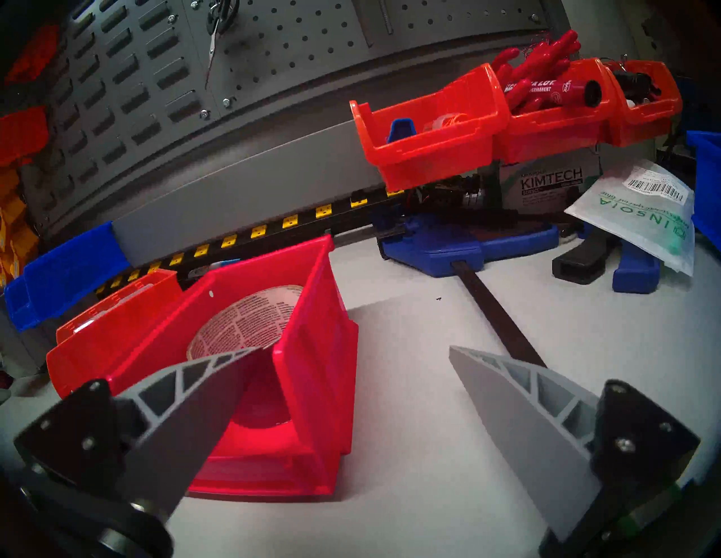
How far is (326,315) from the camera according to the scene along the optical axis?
143 millimetres

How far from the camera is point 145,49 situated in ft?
0.94

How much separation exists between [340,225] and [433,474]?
413 millimetres

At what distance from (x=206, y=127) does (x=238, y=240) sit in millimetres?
211

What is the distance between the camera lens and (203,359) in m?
0.09

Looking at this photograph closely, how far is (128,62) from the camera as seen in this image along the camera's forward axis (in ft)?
0.95

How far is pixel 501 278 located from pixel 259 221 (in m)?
0.30

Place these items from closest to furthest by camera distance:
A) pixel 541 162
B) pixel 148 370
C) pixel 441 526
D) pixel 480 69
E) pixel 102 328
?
pixel 441 526 < pixel 148 370 < pixel 480 69 < pixel 102 328 < pixel 541 162

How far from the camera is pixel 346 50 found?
301mm

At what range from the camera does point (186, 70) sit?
309mm

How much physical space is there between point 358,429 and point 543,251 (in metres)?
0.21

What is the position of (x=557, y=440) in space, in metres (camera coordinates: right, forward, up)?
(0.045, 0.052, -0.037)

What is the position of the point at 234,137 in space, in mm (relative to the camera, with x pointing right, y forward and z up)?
(-210, 447, 242)

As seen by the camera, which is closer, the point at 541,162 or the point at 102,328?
the point at 102,328

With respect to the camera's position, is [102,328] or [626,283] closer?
[626,283]

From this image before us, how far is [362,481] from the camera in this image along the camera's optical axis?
0.11m

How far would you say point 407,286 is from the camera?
0.25m

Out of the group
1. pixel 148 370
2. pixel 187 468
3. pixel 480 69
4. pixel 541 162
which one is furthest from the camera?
pixel 541 162

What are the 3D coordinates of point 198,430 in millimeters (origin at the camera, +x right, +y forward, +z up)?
(-45, 71, -44)

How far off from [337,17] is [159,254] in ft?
1.35

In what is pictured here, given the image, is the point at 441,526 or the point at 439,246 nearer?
the point at 441,526

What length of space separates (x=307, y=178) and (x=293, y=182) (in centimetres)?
1.8

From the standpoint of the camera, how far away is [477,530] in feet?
0.26
